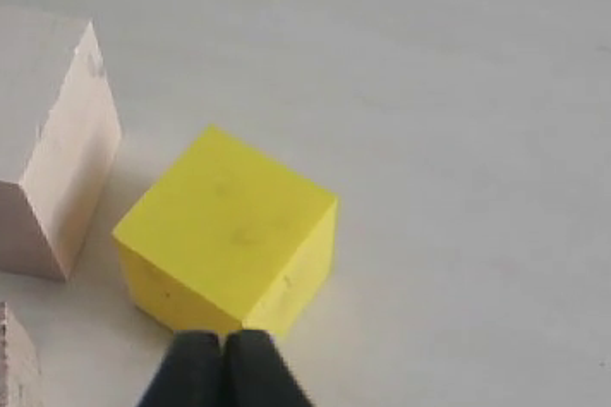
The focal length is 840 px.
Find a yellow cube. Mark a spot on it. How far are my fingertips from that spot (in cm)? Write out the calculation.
Where the fingertips would meet: pixel (222, 396), depth: about 12.0 cm
Yellow cube: pixel (223, 244), depth: about 30.1 cm
Ahead = object depth - fingertip depth = 30.1 - 12.0 = 18.1 cm
Right of the fingertips: about 0.3 cm
Down from the fingertips: about -0.3 cm
Distance = sqrt(ahead^2 + right^2 + down^2) = sqrt(18.1^2 + 0.3^2 + (-0.3)^2) = 18.1 cm
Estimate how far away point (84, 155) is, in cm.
36.0
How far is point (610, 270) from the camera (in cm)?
35.0
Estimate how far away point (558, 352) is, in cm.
33.2
